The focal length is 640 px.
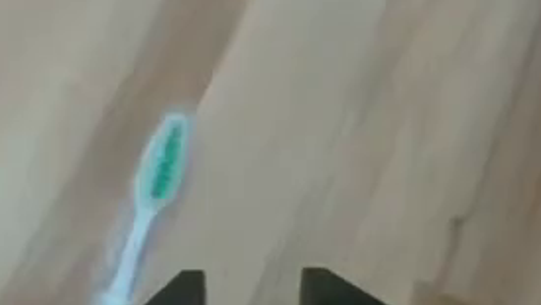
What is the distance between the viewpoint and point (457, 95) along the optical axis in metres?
0.233

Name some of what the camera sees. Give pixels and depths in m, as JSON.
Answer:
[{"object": "green-and-white toothbrush", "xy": [140, 225], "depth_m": 0.203}]

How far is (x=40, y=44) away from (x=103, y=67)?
0.076ft

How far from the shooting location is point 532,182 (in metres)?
0.230

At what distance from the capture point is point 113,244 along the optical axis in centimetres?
20.0

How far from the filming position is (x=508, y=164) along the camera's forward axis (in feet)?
0.756

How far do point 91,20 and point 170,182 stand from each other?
0.063 metres

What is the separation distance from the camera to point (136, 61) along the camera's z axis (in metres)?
0.217

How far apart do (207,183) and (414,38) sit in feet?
0.300

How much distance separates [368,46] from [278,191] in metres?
0.062

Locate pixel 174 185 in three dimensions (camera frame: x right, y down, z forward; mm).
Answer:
(-32, 11, 208)

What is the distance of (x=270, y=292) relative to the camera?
20.6 cm

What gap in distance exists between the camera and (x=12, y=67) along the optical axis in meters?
0.209

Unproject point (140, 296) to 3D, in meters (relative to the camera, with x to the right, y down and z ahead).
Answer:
(-0.042, 0.046, 0.198)

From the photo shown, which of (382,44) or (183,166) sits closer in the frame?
(183,166)

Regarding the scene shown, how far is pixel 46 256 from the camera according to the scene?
0.645 ft

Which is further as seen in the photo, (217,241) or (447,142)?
(447,142)
